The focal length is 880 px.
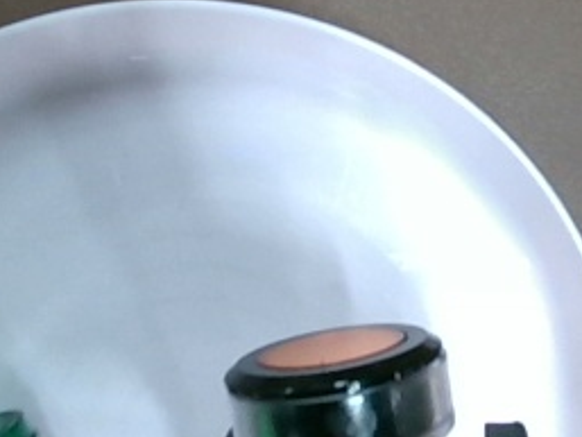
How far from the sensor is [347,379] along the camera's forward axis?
0.422 feet

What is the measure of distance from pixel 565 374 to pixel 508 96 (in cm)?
6.4

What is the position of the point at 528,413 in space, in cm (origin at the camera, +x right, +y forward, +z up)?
(5.3, 19.5, -4.4)

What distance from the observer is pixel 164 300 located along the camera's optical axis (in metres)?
0.190

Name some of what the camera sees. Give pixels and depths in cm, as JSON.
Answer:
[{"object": "switch", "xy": [340, 399], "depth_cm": 12.7}, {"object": "plate", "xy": [223, 195], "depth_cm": 18.7}]

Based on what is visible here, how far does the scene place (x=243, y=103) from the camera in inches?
7.20

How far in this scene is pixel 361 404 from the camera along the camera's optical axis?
0.417ft

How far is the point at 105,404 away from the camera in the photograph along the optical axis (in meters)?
0.192

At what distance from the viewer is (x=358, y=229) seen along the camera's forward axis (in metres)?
0.188

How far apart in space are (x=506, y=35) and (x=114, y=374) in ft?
0.364

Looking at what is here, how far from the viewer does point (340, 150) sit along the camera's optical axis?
0.608 feet

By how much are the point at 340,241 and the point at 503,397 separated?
51 millimetres

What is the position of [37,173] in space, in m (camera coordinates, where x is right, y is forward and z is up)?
(-0.050, 0.184, 0.009)

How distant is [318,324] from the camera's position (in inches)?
7.52

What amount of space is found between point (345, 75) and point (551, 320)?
7.0 centimetres
